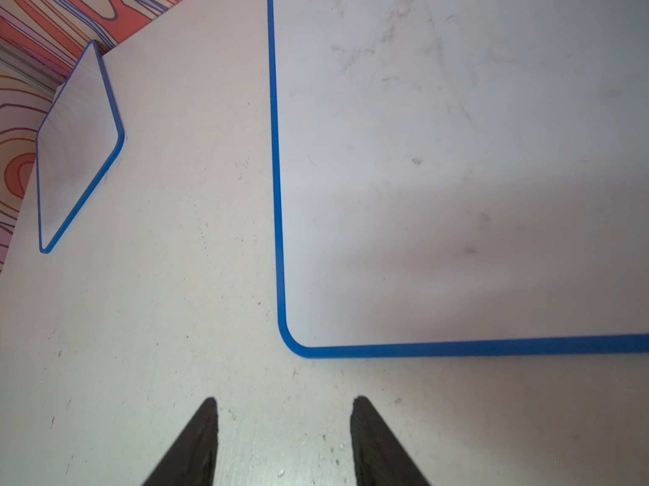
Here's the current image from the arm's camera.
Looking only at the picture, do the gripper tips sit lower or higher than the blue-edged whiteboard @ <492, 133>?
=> lower
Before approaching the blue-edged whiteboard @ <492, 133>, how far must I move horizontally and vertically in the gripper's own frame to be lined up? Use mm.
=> 100 right, 73 up
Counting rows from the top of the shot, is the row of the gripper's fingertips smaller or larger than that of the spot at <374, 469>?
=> smaller
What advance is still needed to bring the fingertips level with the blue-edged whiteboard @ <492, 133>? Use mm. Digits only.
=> 89
